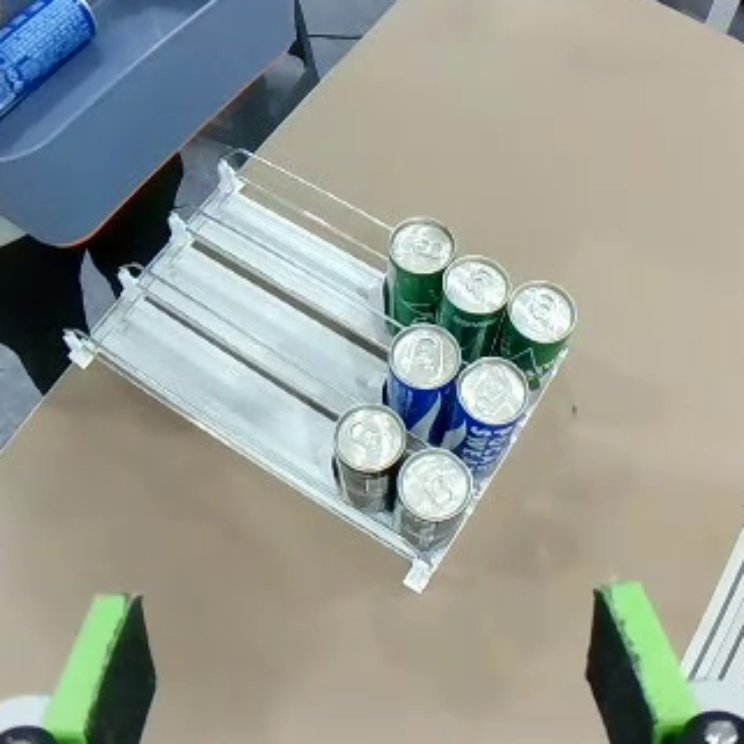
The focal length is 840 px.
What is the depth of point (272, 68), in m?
2.099
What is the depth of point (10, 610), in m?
0.640
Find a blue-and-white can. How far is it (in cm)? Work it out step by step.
Pixel: (490, 406)
Endpoints: (454, 400), (514, 430)
Size in the image = √((514 − 454)² + (430 − 400)²) = 67 px
Real size ≈ 4.7 cm
Depth = focal length × real size / size in the image = 840 × 4.7 / 67 = 58.9 cm
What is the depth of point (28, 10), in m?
0.558
